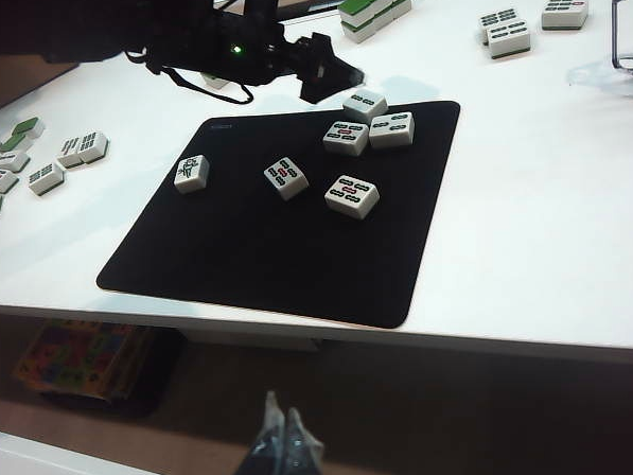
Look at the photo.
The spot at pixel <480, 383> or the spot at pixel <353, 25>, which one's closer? Pretty sure it's the spot at pixel <353, 25>.
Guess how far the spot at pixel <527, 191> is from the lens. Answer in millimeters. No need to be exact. Estimated at 427 mm.
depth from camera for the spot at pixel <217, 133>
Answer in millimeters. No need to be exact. I'd estimate 667 mm.
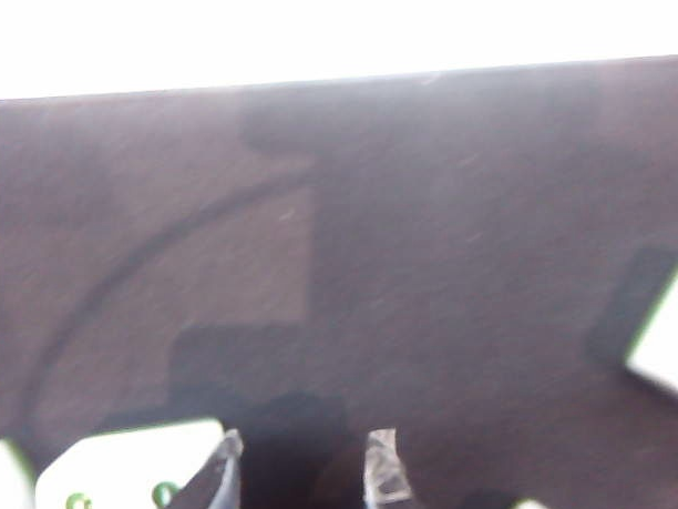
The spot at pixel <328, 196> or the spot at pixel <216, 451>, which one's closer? Pretty sure it's the spot at pixel <216, 451>.
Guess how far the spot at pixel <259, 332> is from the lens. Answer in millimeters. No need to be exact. Estimated at 121 mm.
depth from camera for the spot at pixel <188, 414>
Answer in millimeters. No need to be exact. I'd estimate 121 mm.
